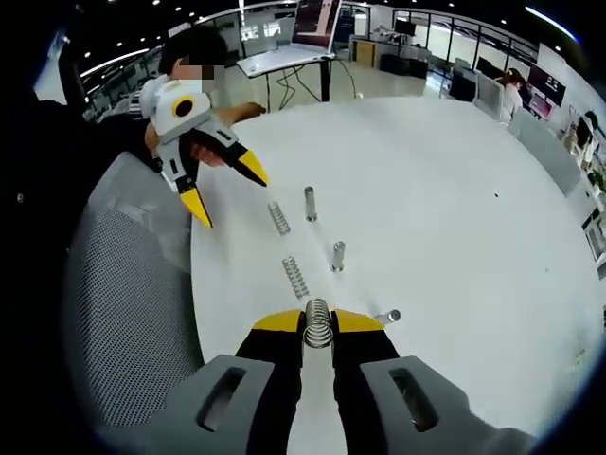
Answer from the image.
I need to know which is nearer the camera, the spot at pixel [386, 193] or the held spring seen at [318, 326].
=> The held spring seen at [318, 326]
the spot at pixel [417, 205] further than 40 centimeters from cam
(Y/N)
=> N
